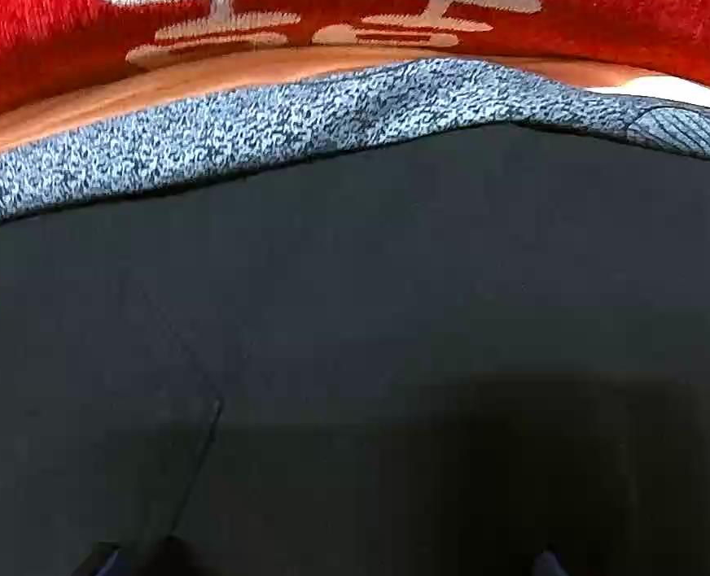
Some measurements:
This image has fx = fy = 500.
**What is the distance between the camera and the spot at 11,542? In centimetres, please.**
10.1 cm

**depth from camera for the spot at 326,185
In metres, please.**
0.150 m

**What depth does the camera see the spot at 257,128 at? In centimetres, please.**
14.7 cm

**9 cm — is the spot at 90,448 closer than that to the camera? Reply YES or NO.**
NO

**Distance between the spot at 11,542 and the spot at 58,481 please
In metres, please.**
0.024 m

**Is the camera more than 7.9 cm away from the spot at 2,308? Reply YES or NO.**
YES

